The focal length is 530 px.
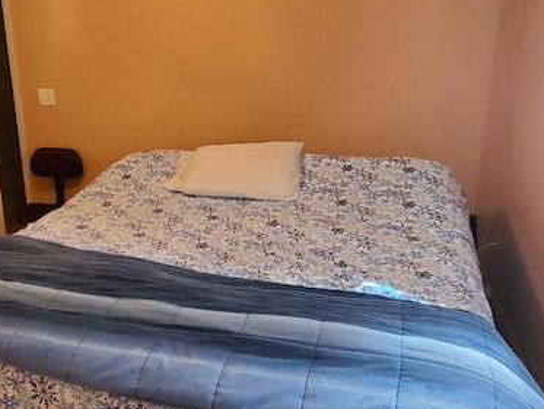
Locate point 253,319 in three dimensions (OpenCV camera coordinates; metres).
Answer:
(-0.06, 0.31, 1.46)

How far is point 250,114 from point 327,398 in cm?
210

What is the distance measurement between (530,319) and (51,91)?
2.89 m

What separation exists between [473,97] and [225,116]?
1.33m

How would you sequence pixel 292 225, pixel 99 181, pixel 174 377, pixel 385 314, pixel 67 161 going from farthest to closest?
1. pixel 67 161
2. pixel 99 181
3. pixel 292 225
4. pixel 385 314
5. pixel 174 377

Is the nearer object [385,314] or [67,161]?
[385,314]

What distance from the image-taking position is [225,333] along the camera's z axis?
140 cm

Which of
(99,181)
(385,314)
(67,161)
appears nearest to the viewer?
(385,314)

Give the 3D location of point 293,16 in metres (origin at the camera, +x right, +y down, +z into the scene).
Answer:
(0.11, -1.02, 2.89)

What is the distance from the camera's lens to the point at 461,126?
296 cm

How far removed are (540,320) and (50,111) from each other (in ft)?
9.55

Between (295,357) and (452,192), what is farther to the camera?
(452,192)

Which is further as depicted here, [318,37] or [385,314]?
[318,37]

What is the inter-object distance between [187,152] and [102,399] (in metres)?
1.78

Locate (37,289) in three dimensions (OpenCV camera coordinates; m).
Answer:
(-0.73, 0.27, 1.56)

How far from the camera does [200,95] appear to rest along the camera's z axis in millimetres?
3085

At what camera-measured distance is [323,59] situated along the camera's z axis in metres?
2.94

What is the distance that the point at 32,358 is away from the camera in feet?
4.44

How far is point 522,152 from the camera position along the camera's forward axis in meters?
2.46

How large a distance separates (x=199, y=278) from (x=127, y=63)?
1.87 meters

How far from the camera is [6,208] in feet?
13.2

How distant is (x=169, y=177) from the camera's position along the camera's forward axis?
2813 millimetres

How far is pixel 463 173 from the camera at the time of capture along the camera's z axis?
3.03 meters
